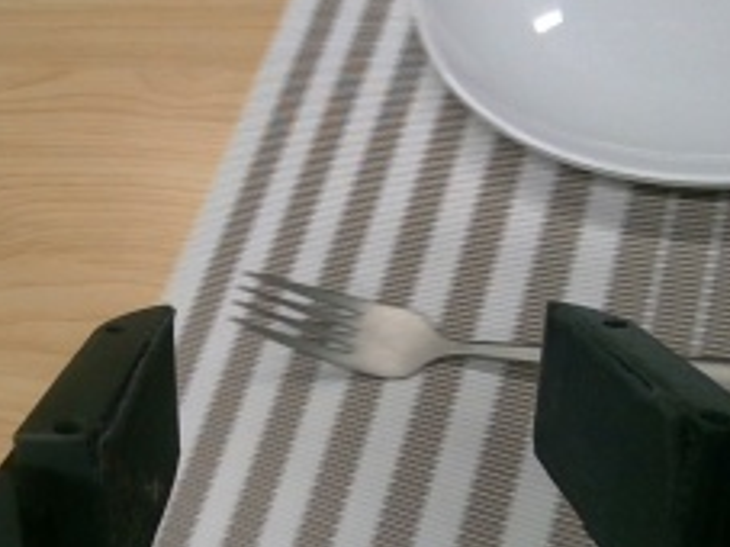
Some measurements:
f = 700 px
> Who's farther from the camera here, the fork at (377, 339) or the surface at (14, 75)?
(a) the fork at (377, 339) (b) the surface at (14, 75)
b
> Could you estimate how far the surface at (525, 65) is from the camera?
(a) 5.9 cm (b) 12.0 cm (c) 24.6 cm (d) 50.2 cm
c
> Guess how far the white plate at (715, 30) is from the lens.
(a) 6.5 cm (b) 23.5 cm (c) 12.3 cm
b
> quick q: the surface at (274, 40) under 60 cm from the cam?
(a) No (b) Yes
b
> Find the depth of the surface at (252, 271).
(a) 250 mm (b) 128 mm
a
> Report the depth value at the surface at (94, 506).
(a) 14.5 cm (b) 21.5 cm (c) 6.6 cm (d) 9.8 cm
c
